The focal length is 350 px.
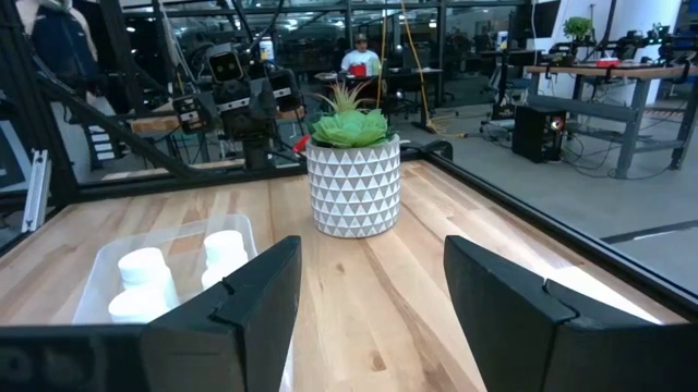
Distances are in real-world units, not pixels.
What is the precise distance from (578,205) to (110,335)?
2861mm

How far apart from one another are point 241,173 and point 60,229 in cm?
31.0

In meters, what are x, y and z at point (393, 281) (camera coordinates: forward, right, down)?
(0.392, 0.051, 0.095)

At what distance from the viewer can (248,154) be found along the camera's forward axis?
28.58 inches

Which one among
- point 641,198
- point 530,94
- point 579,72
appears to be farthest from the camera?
point 530,94

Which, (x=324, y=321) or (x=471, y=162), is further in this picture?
(x=471, y=162)

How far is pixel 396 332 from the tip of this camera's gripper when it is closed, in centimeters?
23.9

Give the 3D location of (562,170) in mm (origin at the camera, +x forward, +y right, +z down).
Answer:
(3017, 1847, -214)

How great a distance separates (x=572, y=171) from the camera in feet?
9.848

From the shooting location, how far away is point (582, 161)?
3.183 m

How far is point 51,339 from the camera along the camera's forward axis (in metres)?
0.034

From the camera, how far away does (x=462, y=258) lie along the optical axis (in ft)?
0.303

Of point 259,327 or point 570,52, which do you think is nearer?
point 259,327

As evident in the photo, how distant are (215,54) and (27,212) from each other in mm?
407

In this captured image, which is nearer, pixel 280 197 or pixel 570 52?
pixel 280 197

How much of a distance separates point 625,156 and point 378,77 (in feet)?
7.105

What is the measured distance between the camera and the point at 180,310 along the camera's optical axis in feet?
0.202

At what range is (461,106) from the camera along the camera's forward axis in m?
4.569

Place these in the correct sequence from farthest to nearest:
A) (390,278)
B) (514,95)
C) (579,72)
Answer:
(514,95) → (579,72) → (390,278)

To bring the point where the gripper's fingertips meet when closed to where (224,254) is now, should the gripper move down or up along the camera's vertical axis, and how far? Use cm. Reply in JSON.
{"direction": "down", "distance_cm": 3.1}

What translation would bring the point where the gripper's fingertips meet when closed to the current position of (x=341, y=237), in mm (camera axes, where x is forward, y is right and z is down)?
(383, -17, 40)

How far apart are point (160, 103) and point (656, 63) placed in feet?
11.834

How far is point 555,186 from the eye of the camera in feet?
8.871

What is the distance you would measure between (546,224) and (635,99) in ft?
9.752

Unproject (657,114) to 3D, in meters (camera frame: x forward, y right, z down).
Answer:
(3.421, 3.028, -0.786)

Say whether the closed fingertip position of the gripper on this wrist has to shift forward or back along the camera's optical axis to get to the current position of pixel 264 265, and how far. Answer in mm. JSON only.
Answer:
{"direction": "back", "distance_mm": 27}

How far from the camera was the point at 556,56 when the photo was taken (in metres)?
3.354
